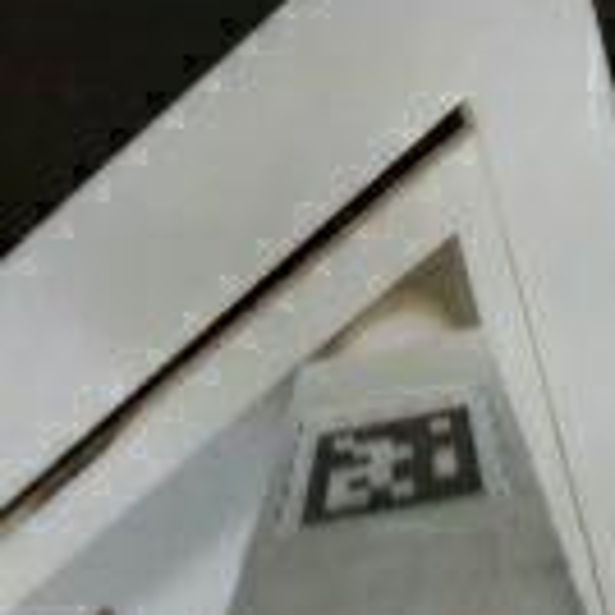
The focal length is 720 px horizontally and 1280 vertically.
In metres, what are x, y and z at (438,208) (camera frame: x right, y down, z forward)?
(0.021, -0.009, 0.114)

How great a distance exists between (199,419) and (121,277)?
0.059ft

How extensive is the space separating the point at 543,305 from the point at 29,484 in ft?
0.29

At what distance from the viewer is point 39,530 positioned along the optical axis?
12.6cm

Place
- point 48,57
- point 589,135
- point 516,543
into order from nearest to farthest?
1. point 516,543
2. point 589,135
3. point 48,57

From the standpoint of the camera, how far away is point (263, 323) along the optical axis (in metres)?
0.12

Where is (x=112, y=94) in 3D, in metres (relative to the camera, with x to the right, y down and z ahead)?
(-0.038, -0.023, 0.145)

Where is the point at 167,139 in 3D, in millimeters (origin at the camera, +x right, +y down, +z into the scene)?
(-22, -15, 118)

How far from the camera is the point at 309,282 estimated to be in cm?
11.8

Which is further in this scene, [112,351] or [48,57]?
[48,57]

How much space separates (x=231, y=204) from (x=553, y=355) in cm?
5.3

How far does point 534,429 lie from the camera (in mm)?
115

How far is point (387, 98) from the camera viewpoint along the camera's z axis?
11.3 centimetres

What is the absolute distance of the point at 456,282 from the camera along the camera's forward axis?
12.2 cm

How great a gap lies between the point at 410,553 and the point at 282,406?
80 mm

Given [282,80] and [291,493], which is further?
[282,80]

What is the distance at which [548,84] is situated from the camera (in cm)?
11.0

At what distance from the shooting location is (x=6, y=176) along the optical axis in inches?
5.86

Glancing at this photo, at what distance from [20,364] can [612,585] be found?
3.90 inches

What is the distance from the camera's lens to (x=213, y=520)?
0.491ft

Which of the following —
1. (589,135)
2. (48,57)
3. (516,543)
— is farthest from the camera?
(48,57)

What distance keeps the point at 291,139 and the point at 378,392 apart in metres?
0.03
